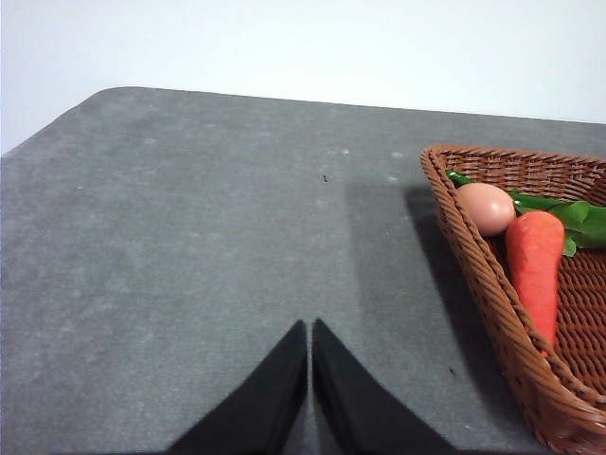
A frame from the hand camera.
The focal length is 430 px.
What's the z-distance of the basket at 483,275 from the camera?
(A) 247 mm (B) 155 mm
A
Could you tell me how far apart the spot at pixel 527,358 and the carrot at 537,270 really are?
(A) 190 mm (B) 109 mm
B
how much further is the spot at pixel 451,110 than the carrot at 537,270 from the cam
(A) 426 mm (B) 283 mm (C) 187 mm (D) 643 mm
A
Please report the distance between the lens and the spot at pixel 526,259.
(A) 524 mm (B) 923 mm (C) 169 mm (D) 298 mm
D
